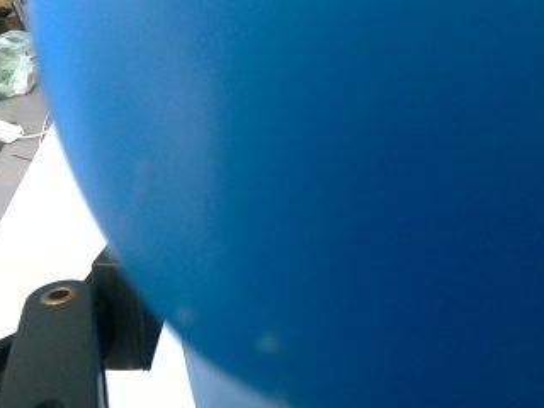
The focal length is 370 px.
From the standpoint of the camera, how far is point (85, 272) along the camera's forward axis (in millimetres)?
188

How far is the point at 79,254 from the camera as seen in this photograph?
7.76 inches

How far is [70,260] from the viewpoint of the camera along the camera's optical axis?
0.194 meters

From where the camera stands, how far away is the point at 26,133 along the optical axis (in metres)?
1.442

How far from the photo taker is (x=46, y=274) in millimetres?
187

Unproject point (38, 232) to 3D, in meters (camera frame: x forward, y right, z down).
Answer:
(0.208, -0.139, 0.017)

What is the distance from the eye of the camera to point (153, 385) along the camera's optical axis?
14.9 centimetres

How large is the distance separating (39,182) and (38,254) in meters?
0.067

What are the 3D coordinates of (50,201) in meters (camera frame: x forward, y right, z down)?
(0.228, -0.144, -0.002)

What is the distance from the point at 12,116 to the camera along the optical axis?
153.6 centimetres

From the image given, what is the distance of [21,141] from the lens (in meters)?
1.401

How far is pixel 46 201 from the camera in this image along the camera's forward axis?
228 millimetres

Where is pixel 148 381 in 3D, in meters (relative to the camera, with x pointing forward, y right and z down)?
(0.150, -0.051, 0.074)
